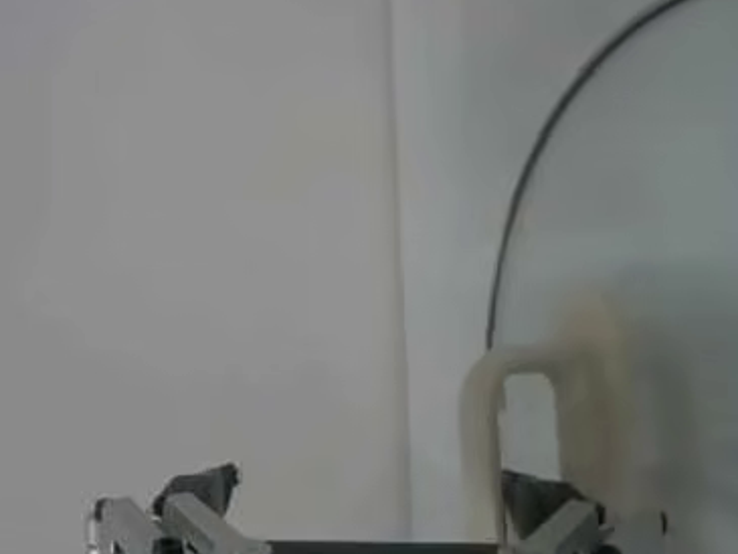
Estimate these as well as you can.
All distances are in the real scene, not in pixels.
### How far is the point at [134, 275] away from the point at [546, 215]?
Somewhere around 0.322 metres.

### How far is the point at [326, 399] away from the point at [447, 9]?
Somewhere around 0.286 metres.

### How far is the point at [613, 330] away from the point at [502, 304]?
Somewhere around 0.088 metres.

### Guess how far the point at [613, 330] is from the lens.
0.241 metres from the camera.

